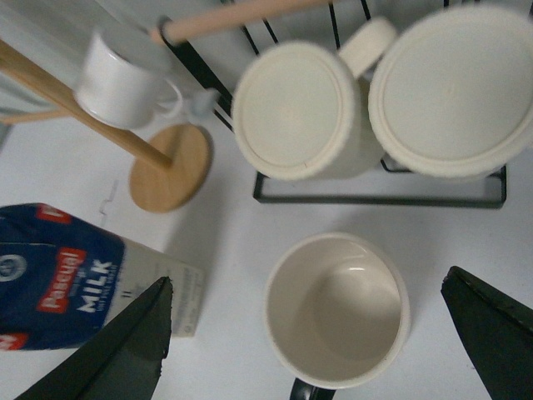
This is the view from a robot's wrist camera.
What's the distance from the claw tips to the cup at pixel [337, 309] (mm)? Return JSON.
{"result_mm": 198}
